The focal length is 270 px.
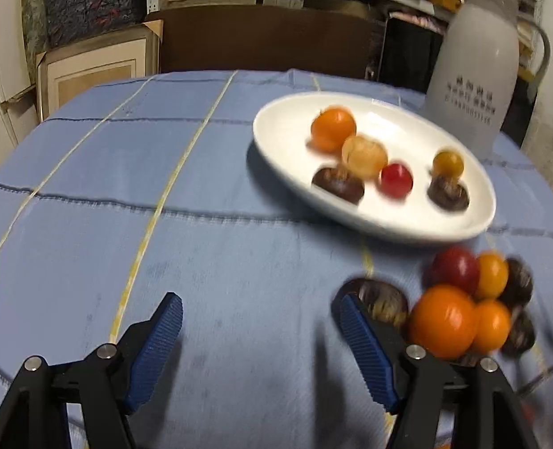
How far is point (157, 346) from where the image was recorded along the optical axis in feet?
0.273

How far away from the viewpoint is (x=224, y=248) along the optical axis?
0.182 meters

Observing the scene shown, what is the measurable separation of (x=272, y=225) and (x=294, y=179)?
39 millimetres

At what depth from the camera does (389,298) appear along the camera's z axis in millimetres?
138

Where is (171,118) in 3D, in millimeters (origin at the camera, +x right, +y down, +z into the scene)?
(-134, -138, 319)

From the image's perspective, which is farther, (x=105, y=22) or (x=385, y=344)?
(x=105, y=22)

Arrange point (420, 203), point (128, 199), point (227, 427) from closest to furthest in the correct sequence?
point (227, 427) < point (128, 199) < point (420, 203)

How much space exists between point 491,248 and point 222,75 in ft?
1.657

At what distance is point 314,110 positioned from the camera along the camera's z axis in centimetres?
31.5

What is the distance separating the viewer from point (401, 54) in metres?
0.864

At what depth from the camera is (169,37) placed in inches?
32.61

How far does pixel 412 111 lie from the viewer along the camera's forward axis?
0.432 m

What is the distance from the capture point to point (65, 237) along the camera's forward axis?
0.171 metres

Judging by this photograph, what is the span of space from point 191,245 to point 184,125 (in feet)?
0.630

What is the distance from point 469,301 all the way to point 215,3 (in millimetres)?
1194

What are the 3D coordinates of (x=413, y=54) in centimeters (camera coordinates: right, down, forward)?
(56.9, -68.9, 85.2)

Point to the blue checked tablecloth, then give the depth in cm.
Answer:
(87,202), 19.9 cm

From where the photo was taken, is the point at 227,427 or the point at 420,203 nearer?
the point at 227,427
